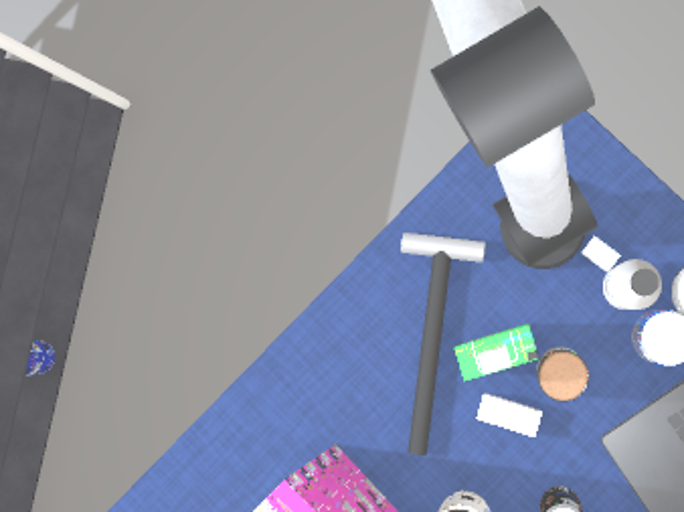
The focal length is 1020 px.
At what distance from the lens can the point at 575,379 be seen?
1.23m

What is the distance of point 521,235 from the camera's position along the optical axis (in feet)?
3.77

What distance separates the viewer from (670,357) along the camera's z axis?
3.981 ft

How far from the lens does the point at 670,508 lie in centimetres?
129.6

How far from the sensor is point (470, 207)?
1.38 meters

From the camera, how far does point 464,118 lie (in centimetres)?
71.6

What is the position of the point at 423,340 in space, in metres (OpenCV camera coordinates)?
(0.109, 0.112, 1.356)

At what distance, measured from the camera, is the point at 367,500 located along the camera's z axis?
1293 mm

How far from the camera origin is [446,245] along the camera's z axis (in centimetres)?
135.2

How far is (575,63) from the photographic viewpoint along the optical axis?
2.320 ft
